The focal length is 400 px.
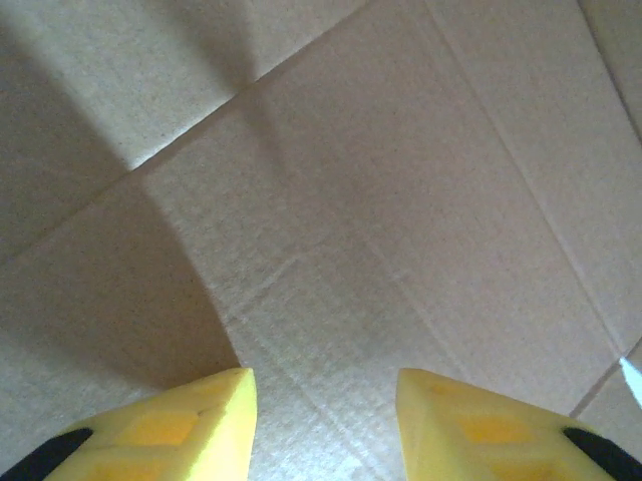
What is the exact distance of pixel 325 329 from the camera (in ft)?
0.338

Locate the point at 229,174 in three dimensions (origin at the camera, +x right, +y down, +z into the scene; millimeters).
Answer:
(-21, -16, 92)

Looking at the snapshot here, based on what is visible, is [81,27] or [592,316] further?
[592,316]

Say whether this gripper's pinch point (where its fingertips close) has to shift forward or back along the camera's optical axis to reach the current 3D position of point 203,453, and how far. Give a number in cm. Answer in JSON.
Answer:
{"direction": "back", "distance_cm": 3.6}

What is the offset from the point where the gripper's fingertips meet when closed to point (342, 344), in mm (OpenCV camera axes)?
(5, -7, 11)

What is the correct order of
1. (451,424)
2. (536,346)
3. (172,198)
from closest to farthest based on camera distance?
(451,424), (172,198), (536,346)

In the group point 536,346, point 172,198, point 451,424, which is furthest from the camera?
point 536,346

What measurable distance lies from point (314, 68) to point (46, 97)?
58 millimetres

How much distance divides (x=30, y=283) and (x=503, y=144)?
12.5 cm

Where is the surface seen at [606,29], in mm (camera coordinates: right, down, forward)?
(93, -69, 127)

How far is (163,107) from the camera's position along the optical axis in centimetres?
8.7

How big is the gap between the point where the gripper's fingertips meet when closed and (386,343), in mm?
24

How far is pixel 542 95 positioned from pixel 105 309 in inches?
5.28

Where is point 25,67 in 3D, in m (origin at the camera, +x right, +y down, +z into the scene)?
(-0.058, -0.035, 0.078)

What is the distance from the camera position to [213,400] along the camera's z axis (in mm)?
74

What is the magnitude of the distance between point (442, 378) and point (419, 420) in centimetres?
1.2

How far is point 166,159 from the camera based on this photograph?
3.45 inches

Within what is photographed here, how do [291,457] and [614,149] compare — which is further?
[614,149]

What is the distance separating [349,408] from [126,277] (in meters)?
0.066

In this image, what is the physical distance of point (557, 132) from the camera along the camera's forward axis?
12.4 centimetres

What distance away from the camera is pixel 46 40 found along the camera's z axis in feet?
0.258

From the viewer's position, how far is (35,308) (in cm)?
8.1

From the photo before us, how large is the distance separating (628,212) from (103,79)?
164mm

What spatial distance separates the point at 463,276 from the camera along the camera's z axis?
4.57 inches

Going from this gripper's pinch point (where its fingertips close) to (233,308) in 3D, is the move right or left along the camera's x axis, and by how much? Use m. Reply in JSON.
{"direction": "left", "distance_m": 0.022}

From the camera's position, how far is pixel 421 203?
0.360 feet
